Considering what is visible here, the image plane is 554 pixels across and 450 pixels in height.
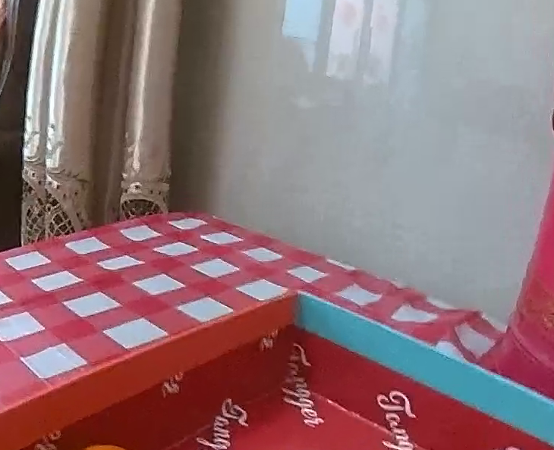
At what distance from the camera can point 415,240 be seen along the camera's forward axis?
0.530 m

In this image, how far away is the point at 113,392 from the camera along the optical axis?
0.223 meters

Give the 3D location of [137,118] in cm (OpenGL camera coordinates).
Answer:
(-16.5, 13.2, -65.8)

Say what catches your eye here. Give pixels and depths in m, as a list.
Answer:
- red cardboard box [105,394]: 0.220 m

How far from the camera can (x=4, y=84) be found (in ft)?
2.432

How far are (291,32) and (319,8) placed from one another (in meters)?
0.043

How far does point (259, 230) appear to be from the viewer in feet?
2.163

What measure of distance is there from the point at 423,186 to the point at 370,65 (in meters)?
0.133

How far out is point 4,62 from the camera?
0.749 m

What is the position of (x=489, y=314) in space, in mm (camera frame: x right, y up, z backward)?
(192, -77, -483)

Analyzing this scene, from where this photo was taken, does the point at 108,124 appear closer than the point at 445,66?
No

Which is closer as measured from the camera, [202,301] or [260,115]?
[202,301]

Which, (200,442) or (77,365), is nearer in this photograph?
(200,442)

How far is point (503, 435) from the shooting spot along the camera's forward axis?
0.245 metres

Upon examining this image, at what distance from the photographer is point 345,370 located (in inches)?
11.84

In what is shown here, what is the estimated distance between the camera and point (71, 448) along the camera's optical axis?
20.8 cm

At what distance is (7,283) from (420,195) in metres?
0.372

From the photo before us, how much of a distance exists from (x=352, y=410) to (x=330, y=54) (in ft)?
1.291
